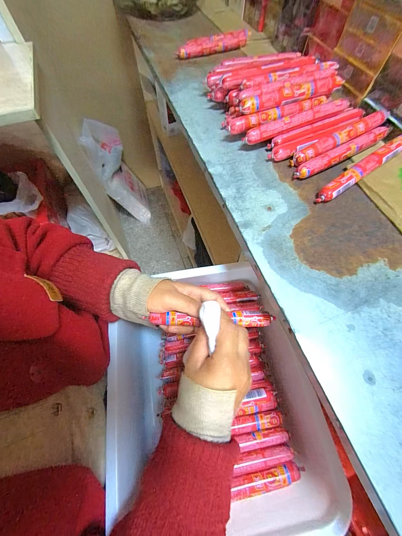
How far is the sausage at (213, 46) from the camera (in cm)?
47.4
